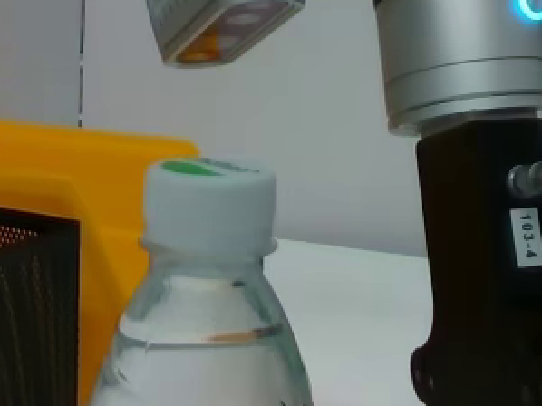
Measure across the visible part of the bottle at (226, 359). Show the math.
Real size ≈ 4.6 cm
Edge pixels: (107, 359), (300, 359)
Apparent size = 300 - 107 = 193 px
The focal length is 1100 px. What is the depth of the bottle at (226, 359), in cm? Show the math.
Depth = focal length × real size / apparent size = 1100 × 4.6 / 193 = 26.2 cm
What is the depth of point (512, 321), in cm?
33.4
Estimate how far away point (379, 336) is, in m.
0.683
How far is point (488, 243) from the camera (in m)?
0.339
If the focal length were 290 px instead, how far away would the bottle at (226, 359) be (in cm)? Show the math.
Depth = focal length × real size / apparent size = 290 × 4.6 / 193 = 6.9 cm
